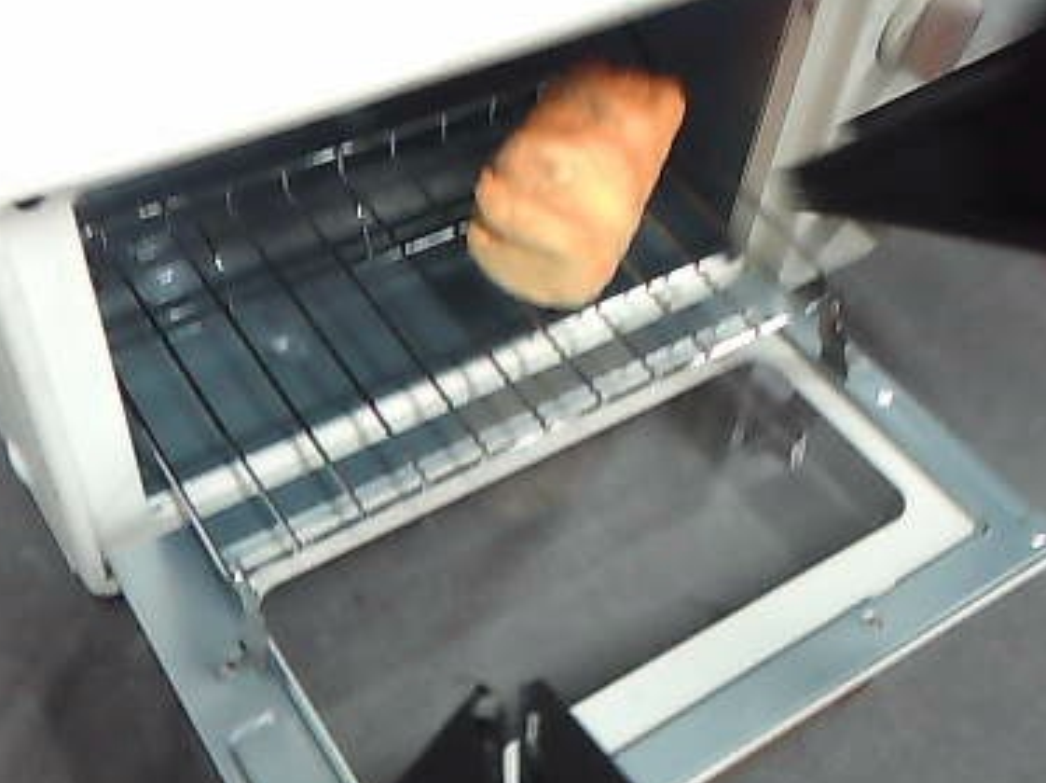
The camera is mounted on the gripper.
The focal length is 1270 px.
Estimate the physical length of the small golden-orange lumpy bread loaf from the picture.
=> 8.8 cm
How wide must the gripper open to fit around the small golden-orange lumpy bread loaf?
=> 5.4 cm
I'd like the distance from the camera to the small golden-orange lumpy bread loaf.
=> 42.8 cm
